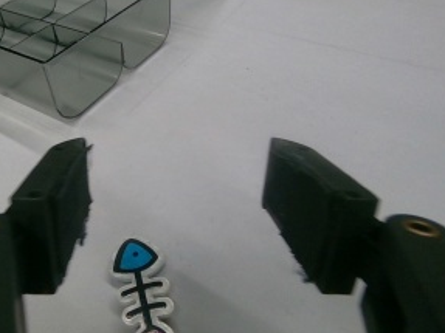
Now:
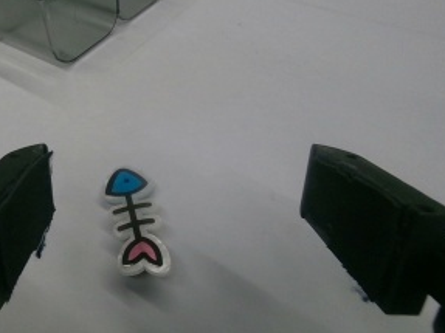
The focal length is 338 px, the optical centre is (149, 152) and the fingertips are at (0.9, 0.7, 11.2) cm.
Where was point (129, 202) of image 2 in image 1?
[139, 281]
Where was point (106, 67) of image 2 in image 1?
[112, 121]
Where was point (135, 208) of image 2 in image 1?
[144, 288]
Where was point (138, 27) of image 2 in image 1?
[144, 75]
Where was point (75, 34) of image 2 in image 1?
[80, 88]
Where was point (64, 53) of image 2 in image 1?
[69, 108]
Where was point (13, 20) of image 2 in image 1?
[17, 76]
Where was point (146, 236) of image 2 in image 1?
[157, 324]
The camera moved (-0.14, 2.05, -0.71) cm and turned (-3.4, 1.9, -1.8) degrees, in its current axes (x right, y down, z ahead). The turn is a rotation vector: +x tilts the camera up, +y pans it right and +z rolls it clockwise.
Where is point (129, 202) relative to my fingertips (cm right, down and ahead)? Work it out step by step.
In image 1: (139, 281)
Lens distortion: small
Corrected for the turn = (139, 281) rotated by (3.4, -1.9, 1.8) degrees = (124, 258)
Shift in y = 258 - 202 = 56 px
Pixels from centre = 258 - 152 = 106 px
Depth = (focal length * move down - pixels from centre * move ahead) / shift = (338 * 2.05 - 106 * (-0.71)) / 56 = (692.9 - (-75.26)) / 56 = 768.16 / 56 = 13.7 cm
Right of the camera = (x - centre x) * depth / focal length = (129 - 149) * 13.7 / 338 = -0.8 cm
Down from the camera = (y - centre y) * depth / focal length = (202 - 152) * 13.7 / 338 = 2.0 cm
From the fingertips = (right, down, depth) - fingertips = (-0.8, 2.0, 13.7) - (0.9, 0.7, 11.2) = (-1.7, 1.3, 2.5) cm
Would closing now pinch that exact spot? no
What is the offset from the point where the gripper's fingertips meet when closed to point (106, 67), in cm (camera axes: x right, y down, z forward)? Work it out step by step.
In image 1: (112, 121)
Lens distortion: small
Corrected for the turn = (112, 121) rotated by (3.4, -1.9, 1.8) degrees = (102, 99)
Shift in y = 99 - 67 = 32 px
Pixels from centre = 99 - 152 = -53 px
Depth = (focal length * move down - pixels from centre * move ahead) / shift = (338 * 2.05 - (-53) * (-0.71)) / 32 = (692.9 - 37.63) / 32 = 655.27 / 32 = 20.5 cm
Right of the camera = (x - centre x) * depth / focal length = (106 - 149) * 20.5 / 338 = -2.6 cm
Down from the camera = (y - centre y) * depth / focal length = (67 - 152) * 20.5 / 338 = -5.2 cm
From the fingertips = (right, down, depth) - fingertips = (-2.6, -5.2, 20.5) - (0.9, 0.7, 11.2) = (-3.5, -5.9, 9.3) cm
Would closing now pinch that exact spot? no
